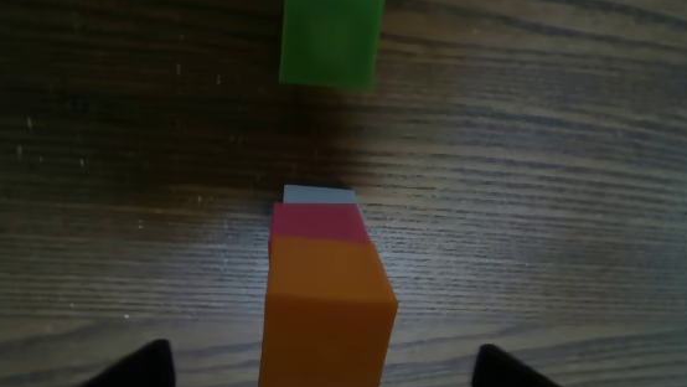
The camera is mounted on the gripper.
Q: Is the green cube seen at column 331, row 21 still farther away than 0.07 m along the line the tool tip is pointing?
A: no
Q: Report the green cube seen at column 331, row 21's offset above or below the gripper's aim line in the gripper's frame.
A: 0.074 m up
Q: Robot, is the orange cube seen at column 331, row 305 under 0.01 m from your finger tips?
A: no
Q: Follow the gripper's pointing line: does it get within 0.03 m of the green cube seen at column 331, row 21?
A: no
